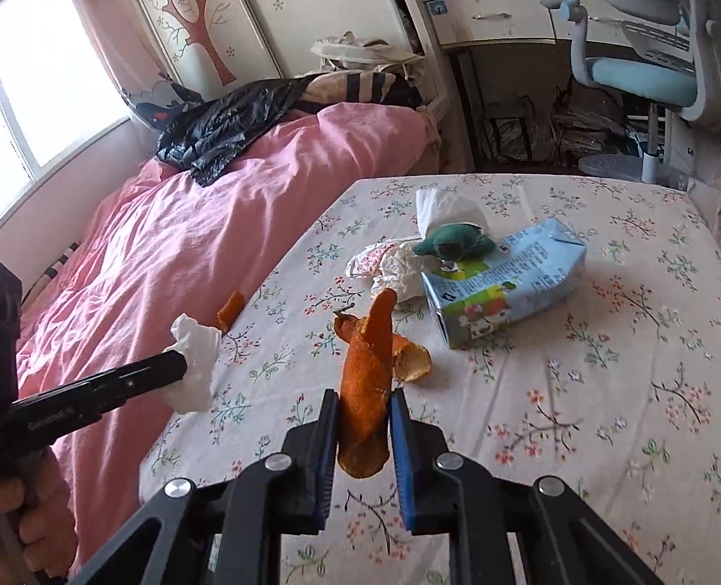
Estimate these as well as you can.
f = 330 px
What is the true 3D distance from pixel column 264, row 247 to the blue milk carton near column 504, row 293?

roughly 0.305 meters

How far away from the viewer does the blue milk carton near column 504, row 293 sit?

roughly 0.207 meters

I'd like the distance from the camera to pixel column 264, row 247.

roughly 0.410 meters

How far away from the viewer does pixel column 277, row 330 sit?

roughly 0.310 meters

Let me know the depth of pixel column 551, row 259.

roughly 0.212 meters

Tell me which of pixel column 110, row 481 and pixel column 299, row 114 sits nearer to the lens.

pixel column 110, row 481

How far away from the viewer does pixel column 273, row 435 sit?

roughly 0.224 meters

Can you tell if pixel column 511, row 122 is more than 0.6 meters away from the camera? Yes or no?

yes

